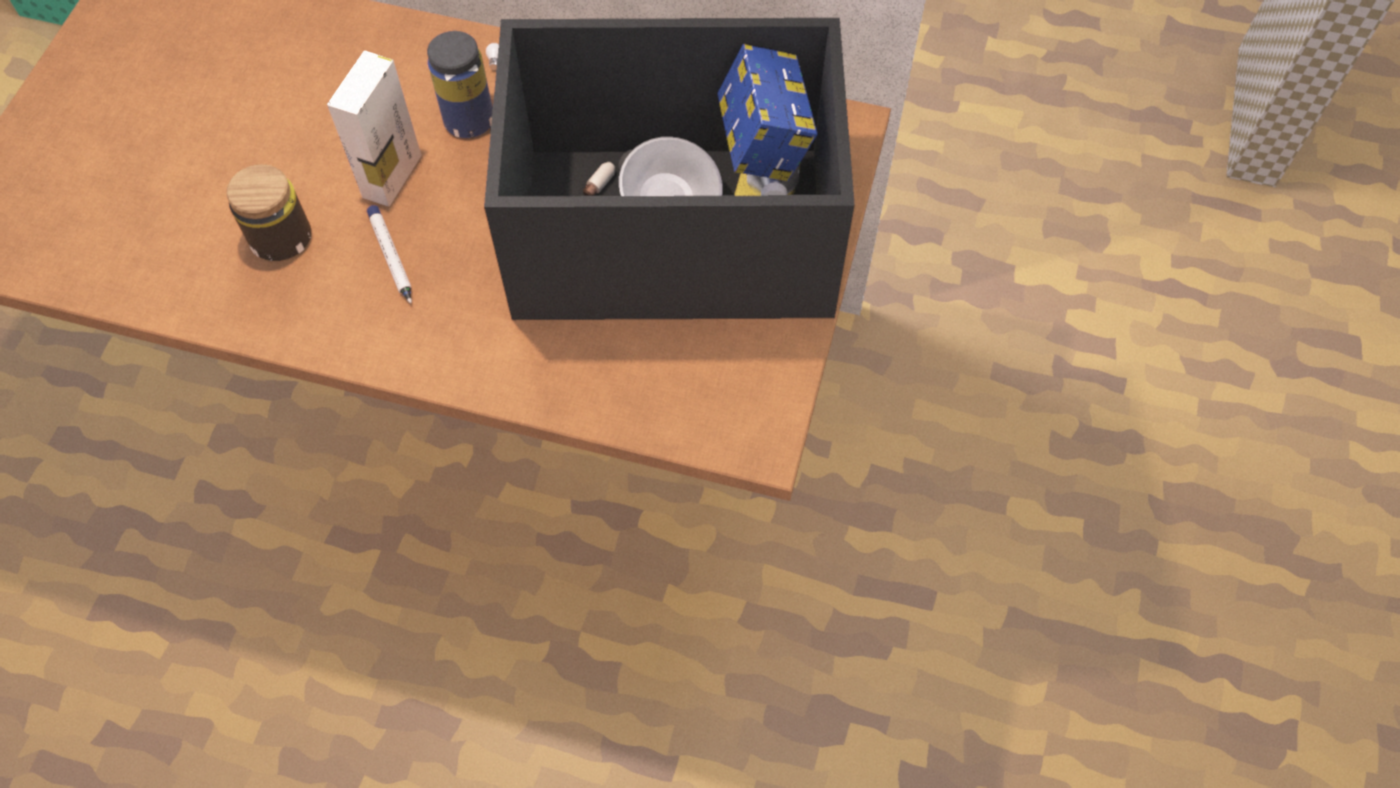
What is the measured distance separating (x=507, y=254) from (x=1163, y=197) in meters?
1.527

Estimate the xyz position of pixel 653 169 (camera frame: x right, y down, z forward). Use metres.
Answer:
(-0.057, -0.275, 1.576)

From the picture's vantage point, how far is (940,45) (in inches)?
103.22

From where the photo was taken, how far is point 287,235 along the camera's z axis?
1511 millimetres

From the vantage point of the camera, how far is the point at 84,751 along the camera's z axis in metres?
1.944

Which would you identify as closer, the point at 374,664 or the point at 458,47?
the point at 458,47

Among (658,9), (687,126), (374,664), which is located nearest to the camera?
(687,126)

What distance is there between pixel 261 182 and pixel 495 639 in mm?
855

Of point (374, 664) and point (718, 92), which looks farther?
point (374, 664)

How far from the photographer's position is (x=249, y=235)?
1.503m

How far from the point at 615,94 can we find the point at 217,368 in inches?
42.96

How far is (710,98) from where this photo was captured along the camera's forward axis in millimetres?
1538

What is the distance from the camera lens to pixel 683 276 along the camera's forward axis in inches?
56.34

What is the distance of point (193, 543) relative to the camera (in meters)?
2.105

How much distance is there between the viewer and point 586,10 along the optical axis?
182.5 cm

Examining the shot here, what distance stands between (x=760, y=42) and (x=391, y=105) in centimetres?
43.7

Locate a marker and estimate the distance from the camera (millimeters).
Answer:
(389, 251), 1538 millimeters

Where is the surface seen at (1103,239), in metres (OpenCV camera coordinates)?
(0.751, -0.288, 2.393)
